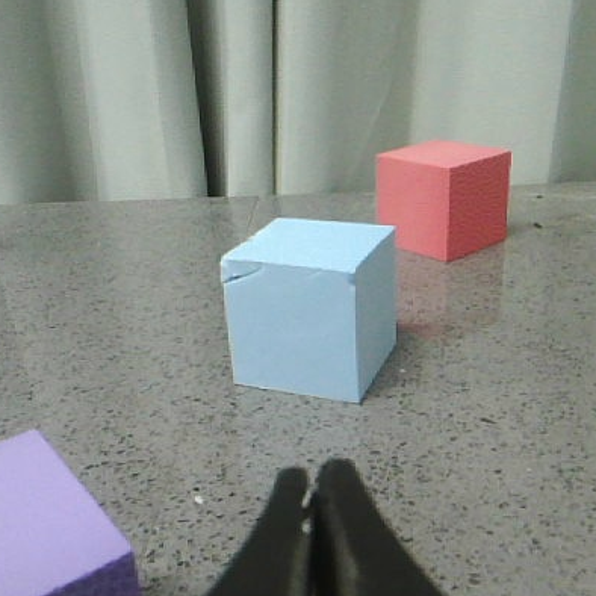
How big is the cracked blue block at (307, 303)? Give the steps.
Physical size ≈ 8.2 cm
Opposite edges: (302, 393), (313, 220)
Size in the image = √((313 − 302)² + (393 − 220)²) = 173 px
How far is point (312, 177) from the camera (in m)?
0.619
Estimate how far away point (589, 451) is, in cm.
27.5
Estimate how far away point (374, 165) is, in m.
0.634
